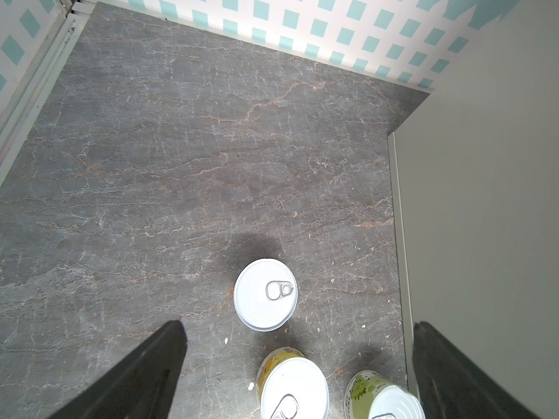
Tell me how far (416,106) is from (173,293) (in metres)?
0.59

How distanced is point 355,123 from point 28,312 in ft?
1.78

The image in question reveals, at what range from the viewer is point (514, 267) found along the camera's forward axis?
0.702 ft

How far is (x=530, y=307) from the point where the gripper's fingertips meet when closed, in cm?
24.6

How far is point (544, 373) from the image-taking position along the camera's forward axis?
0.604 feet

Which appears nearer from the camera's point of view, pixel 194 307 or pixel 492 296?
pixel 492 296

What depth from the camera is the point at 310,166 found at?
1.358 ft

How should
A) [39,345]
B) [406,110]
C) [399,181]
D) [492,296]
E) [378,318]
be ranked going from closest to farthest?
1. [492,296]
2. [39,345]
3. [378,318]
4. [399,181]
5. [406,110]

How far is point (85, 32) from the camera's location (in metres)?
0.42

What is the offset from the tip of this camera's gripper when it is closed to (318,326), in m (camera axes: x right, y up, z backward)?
(0.050, -0.108, -0.241)

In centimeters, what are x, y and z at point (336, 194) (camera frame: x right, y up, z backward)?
(10.2, 2.6, -40.6)

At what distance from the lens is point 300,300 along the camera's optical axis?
1.127 feet

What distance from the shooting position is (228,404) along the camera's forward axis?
29.5cm

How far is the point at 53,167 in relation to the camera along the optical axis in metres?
0.34

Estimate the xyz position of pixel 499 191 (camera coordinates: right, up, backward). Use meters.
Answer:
(0.239, 0.018, -0.236)

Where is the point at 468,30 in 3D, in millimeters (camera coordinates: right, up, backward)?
(391, 345, -444)

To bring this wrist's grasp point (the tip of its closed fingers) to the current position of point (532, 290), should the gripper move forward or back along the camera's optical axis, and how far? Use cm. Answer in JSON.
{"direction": "forward", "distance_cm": 10.2}

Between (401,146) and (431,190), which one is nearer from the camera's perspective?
(431,190)

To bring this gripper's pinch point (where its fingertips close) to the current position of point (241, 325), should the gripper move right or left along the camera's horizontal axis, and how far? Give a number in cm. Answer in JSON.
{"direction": "left", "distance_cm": 5.5}

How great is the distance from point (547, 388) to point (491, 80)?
0.29 m

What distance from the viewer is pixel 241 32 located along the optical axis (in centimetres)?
50.2

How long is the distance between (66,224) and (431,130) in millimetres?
531

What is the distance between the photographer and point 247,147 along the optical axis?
1.324 ft

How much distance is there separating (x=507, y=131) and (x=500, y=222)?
0.308 ft

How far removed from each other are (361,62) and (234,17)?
0.29m

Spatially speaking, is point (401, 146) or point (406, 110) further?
point (406, 110)

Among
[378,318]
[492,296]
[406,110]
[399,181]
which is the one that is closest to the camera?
[492,296]
